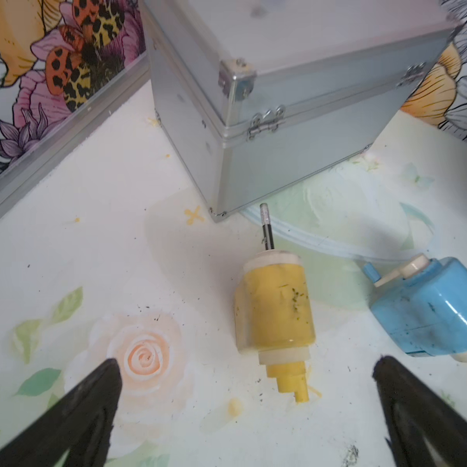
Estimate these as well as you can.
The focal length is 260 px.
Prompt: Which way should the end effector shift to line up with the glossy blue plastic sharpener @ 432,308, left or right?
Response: Right.

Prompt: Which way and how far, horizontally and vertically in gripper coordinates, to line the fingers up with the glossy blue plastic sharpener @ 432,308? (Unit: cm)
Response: Right: 14 centimeters, down: 6 centimeters.

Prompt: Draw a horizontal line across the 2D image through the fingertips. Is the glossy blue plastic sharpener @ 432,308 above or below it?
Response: In the 2D image, the glossy blue plastic sharpener @ 432,308 is above the fingertips.

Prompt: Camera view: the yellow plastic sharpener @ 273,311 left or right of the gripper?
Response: Right.

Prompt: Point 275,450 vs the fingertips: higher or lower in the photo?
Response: Point 275,450 is lower in the photo.

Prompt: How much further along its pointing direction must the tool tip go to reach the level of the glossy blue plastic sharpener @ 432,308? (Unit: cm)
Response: 10 centimeters.

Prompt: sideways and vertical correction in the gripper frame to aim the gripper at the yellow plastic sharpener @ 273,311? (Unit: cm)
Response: Right: 1 centimeter, down: 4 centimeters.

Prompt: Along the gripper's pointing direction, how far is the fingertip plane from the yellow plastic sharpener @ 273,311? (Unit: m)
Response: 0.07 meters.

